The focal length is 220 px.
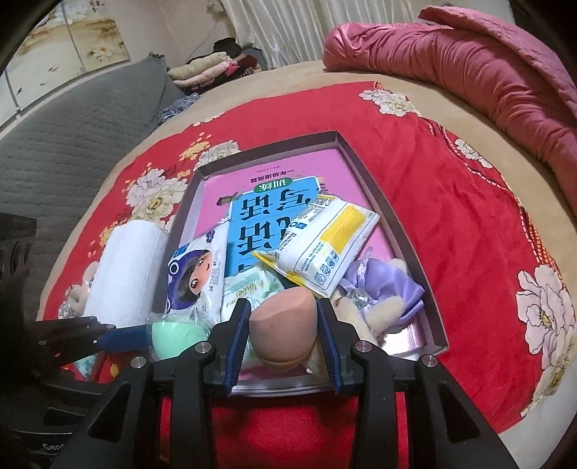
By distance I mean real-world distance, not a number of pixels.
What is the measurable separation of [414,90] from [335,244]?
0.664 metres

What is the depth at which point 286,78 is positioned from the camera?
2.789ft

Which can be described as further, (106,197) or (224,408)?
(106,197)

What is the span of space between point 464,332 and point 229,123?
2.055ft

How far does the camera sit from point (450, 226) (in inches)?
6.90

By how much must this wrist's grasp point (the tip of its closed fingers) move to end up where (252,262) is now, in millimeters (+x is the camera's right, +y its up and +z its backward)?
(-32, 21, -85)

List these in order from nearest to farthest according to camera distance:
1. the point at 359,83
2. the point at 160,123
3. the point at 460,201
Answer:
the point at 460,201
the point at 359,83
the point at 160,123

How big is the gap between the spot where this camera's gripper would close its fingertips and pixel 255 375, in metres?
0.066

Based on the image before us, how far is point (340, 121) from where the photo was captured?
1.233 feet

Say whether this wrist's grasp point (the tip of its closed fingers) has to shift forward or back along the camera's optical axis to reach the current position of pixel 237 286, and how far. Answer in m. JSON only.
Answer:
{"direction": "forward", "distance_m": 0.046}

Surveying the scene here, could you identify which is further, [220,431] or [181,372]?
[220,431]

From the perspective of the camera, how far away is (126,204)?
43.5 centimetres

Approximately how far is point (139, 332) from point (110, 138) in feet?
3.874

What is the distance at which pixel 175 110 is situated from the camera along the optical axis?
1.127 m

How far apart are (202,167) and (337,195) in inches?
8.35

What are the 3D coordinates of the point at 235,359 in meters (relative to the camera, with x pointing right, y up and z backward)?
(-0.019, -0.044, -0.078)

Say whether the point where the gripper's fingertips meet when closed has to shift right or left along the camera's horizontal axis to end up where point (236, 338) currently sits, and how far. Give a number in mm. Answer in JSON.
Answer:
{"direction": "left", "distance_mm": 21}

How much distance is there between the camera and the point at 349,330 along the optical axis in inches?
3.60

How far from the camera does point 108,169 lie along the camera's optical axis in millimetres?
761

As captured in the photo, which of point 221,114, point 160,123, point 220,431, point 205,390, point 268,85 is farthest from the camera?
point 160,123

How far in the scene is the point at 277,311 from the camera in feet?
0.352

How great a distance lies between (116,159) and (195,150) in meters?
0.731

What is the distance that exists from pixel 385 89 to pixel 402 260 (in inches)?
22.61

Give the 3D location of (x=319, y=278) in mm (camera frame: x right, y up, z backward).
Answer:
(24, -22, -151)

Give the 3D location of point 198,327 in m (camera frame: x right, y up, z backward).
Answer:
(-0.059, -0.055, -0.136)

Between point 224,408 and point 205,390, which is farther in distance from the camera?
point 224,408

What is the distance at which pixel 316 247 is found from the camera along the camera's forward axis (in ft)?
0.545
